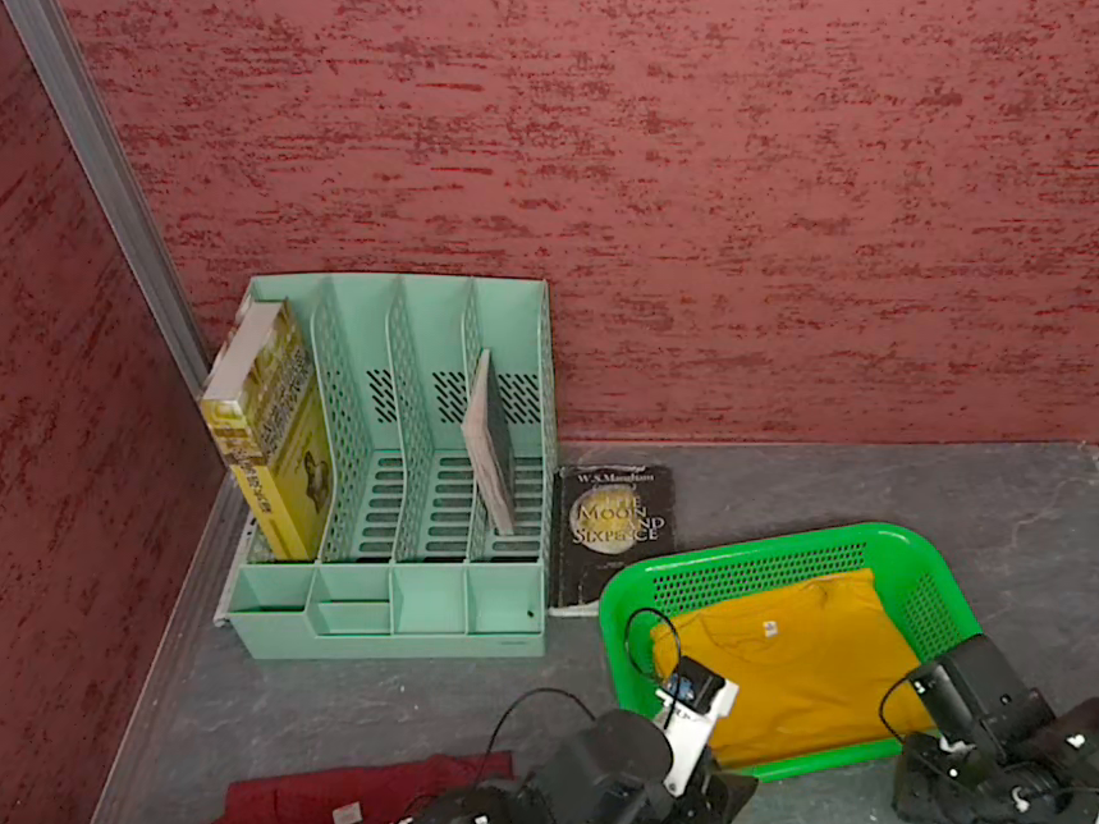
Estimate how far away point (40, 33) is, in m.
0.839
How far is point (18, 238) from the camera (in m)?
0.834
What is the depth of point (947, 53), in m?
0.874
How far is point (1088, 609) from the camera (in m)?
1.081
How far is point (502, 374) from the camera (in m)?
1.133
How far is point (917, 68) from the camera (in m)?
0.881
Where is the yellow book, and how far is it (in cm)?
(264, 417), 94.6 cm
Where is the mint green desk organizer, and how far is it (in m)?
(434, 396), 1.153 m
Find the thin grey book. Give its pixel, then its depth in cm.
(485, 425), 99.7 cm
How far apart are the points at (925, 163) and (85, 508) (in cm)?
93.1
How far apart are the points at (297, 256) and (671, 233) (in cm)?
42.3
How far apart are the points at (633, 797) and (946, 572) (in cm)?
55.0
